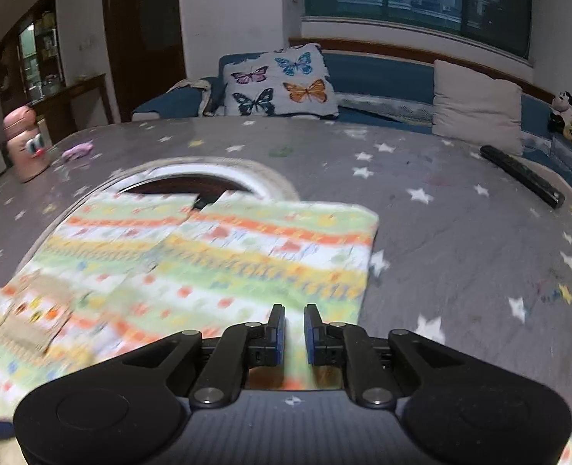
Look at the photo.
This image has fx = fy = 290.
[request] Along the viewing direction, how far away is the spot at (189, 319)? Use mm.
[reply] approx. 173 millimetres
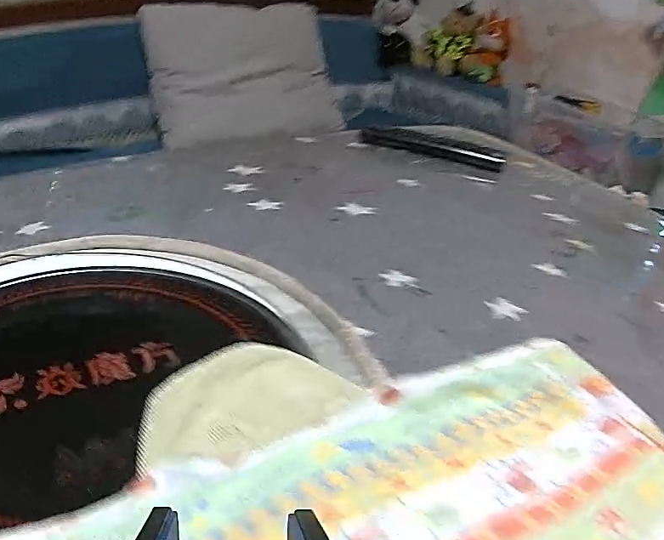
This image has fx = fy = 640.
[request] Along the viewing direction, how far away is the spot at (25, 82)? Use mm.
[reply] approx. 1636 millimetres
